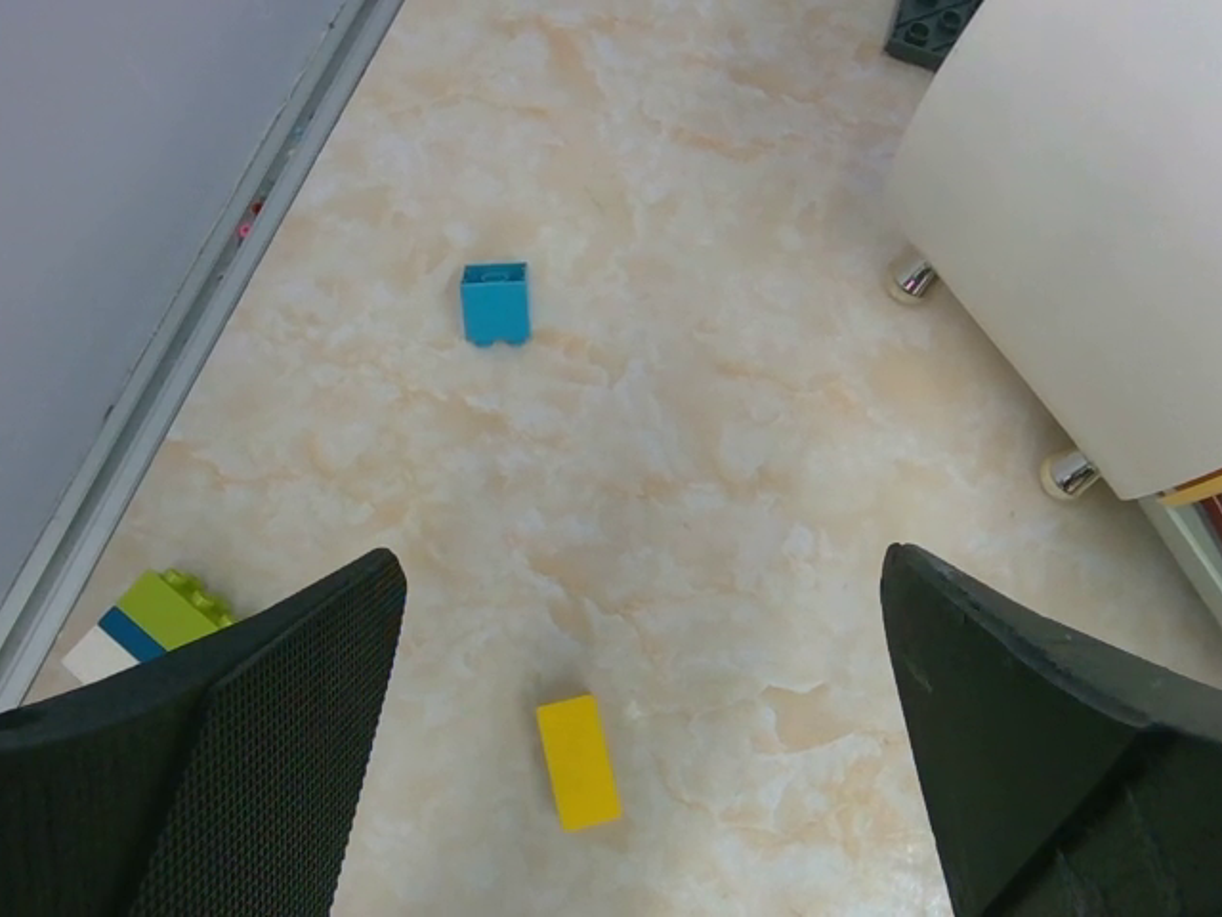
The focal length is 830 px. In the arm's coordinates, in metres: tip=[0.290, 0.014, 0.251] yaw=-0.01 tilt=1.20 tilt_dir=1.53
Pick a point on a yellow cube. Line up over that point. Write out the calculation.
Yellow cube: pixel (569, 717)
Spot straight below the gripper: (601, 673)
Gap right in the picture ≈ -0.014 m
Gap up in the picture ≈ -0.019 m
Picture right, in the arm's axes = (cos(yaw), sin(yaw)) = (cos(-0.01), sin(-0.01)) = (1.000, -0.010)
Picture up, in the arm's axes = (-sin(yaw), cos(yaw)) = (0.010, 1.000)
Move = gap right * picture right + gap up * picture up = -0.014 * (1.000, -0.010) + (-0.019) * (0.010, 1.000) = (-0.014, -0.019) m
Goal = tip + move = (0.290, 0.014) + (-0.014, -0.019) = (0.276, -0.005) m
Length of the move = sqrt((-0.014)^2 + (-0.019)^2) = 0.024 m
Lined up already (within 0.02 m)? 0.024 >= 0.02, so no
